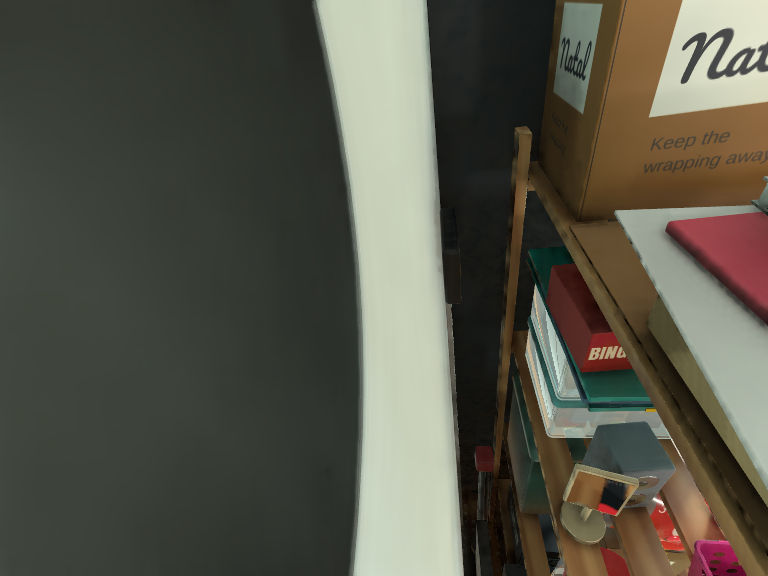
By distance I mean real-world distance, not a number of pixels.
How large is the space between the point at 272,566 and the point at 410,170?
0.326 metres

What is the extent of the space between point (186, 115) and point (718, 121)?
1.547ft

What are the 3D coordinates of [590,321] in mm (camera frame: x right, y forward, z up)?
(235, 397, -38)

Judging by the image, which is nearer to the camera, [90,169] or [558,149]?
[90,169]

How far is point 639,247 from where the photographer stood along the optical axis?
8.09 inches

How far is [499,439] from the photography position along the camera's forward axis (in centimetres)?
109.8

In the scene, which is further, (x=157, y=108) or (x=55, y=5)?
(x=157, y=108)

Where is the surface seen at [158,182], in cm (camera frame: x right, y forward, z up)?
(-11.8, 18.3, 5.5)

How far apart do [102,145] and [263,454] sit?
222 millimetres

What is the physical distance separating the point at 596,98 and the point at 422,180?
0.363 m

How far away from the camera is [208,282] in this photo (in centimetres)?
21.7

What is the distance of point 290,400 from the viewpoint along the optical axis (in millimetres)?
315

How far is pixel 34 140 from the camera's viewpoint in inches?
5.03

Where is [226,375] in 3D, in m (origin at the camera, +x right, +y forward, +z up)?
(-0.103, 0.228, -0.057)

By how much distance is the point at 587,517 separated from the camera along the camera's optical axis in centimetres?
51.5

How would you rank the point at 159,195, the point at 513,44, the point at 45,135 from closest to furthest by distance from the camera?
1. the point at 45,135
2. the point at 159,195
3. the point at 513,44

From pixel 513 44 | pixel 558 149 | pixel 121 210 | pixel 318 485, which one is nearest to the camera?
pixel 121 210

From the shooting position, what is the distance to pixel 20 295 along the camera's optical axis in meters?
0.121

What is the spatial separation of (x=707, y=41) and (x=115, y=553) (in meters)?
0.540

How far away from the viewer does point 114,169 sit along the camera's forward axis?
159 mm

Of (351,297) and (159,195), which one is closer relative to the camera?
(159,195)

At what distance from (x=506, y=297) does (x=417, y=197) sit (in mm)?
709

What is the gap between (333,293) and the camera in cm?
45.3
